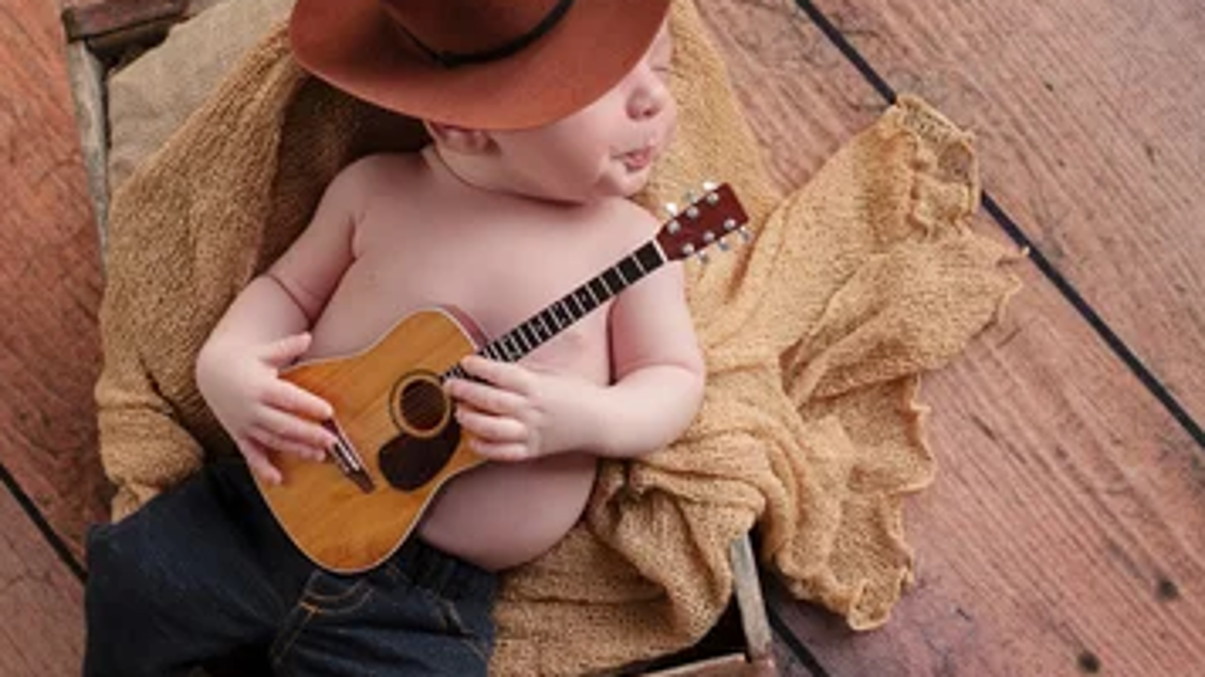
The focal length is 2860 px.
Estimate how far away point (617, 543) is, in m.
1.12
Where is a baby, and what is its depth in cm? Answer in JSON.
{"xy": [482, 228], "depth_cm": 107.3}
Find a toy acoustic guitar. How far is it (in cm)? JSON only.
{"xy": [421, 411], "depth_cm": 106.1}
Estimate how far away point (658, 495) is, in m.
1.11
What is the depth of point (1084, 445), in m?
1.21
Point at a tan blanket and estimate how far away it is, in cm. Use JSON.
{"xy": [753, 316], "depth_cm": 116.9}
